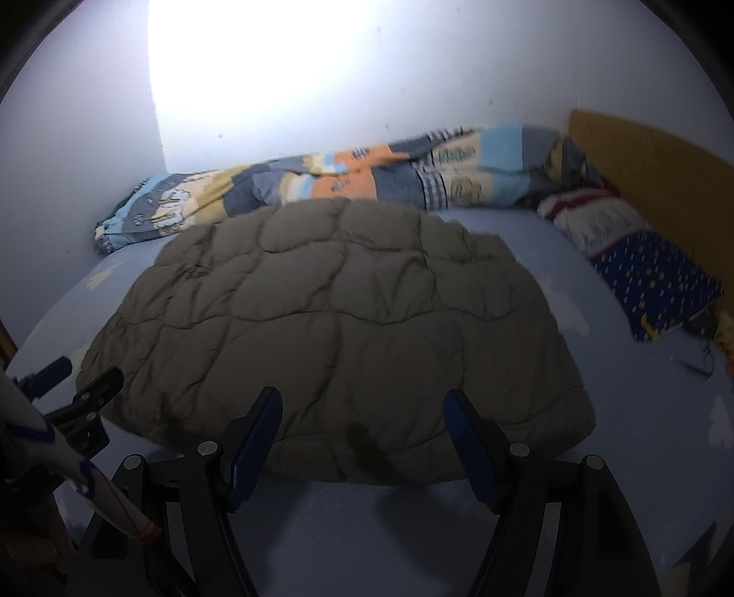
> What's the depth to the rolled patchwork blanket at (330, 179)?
67.4 cm
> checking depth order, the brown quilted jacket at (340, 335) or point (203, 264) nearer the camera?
The brown quilted jacket at (340, 335)
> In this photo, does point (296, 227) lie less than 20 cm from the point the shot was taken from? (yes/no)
No
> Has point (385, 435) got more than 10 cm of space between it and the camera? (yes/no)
Yes
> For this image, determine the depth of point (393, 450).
16.9 cm
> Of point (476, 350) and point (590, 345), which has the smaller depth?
Point (476, 350)
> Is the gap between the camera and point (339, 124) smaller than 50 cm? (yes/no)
No
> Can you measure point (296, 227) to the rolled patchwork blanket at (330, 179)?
46.2 cm
